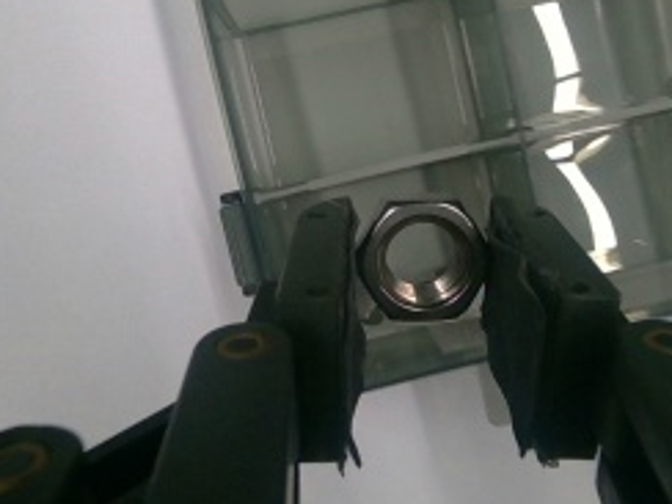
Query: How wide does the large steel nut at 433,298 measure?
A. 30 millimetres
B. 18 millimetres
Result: B
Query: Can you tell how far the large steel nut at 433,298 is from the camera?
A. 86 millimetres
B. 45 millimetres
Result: A
